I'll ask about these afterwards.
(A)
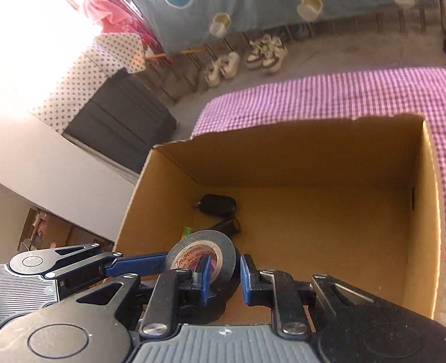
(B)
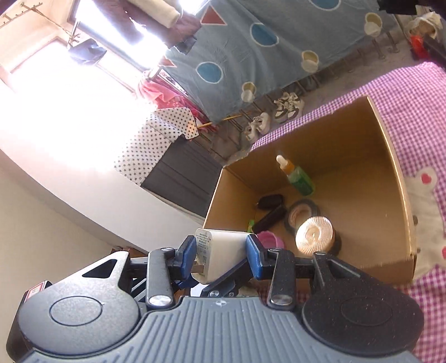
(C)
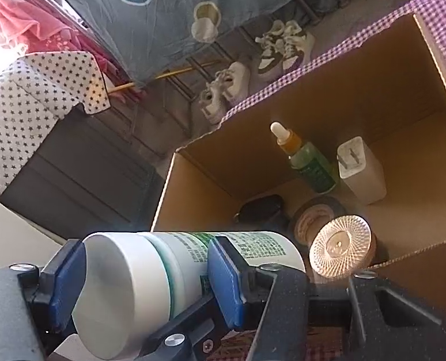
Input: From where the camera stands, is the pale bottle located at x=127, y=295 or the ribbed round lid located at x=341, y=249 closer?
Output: pale bottle
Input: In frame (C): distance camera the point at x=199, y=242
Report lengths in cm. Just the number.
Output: 15.2
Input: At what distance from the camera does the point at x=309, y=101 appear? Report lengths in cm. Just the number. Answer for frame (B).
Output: 130.5
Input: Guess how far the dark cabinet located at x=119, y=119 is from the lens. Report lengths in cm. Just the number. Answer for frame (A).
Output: 104.8
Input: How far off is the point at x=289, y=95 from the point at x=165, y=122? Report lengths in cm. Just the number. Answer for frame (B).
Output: 89.5
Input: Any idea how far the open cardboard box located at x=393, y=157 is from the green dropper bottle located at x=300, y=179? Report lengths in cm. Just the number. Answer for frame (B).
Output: 18.0
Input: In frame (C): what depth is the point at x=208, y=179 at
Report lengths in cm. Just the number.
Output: 49.6
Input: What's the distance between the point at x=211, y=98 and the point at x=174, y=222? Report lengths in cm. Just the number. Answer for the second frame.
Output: 109.6
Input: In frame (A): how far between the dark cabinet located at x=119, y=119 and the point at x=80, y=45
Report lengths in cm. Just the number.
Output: 42.4
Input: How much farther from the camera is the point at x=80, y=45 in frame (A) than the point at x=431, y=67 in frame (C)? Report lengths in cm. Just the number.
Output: 47.2
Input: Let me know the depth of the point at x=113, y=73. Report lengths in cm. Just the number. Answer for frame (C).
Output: 189.7
